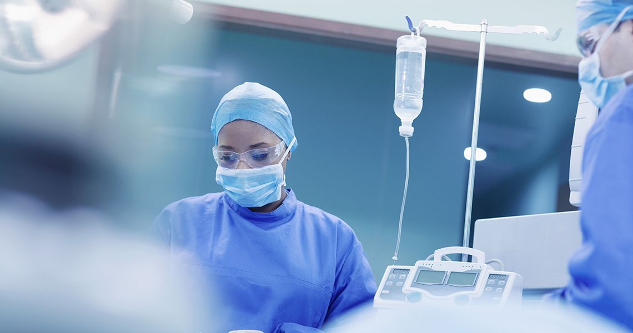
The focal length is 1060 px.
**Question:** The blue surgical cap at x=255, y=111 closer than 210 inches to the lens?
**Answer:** Yes

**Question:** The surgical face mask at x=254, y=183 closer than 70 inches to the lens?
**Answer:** No

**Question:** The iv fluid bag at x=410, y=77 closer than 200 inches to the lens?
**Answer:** Yes

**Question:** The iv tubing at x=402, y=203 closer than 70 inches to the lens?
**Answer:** No

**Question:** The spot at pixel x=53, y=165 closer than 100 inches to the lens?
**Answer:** Yes

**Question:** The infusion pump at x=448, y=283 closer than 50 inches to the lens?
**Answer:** No

